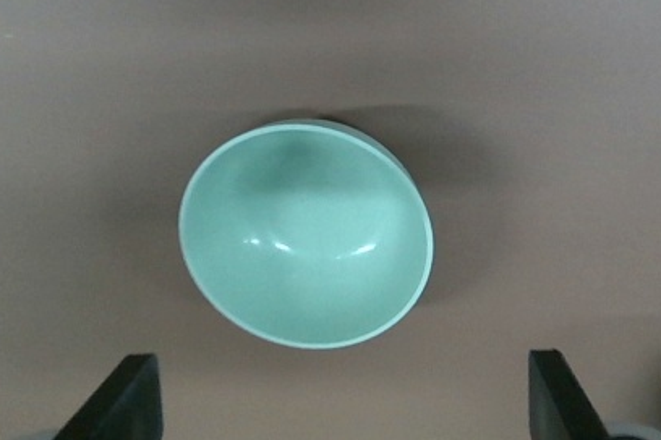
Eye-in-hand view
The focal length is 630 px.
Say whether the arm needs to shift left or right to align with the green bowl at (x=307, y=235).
Left
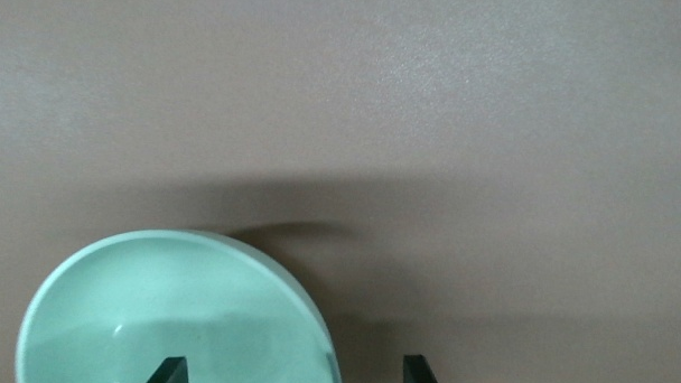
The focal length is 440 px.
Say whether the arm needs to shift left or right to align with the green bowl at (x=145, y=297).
Left
